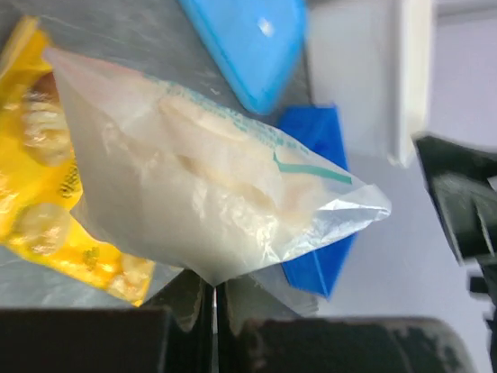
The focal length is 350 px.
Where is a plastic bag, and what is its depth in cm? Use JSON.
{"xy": [194, 186], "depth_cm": 9.6}
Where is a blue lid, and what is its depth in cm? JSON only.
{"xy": [248, 23], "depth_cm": 50.7}
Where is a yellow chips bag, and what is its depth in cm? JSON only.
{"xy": [3, 179], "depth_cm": 26.2}
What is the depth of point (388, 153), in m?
0.67
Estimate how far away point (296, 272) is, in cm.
70.6
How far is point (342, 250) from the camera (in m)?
0.78
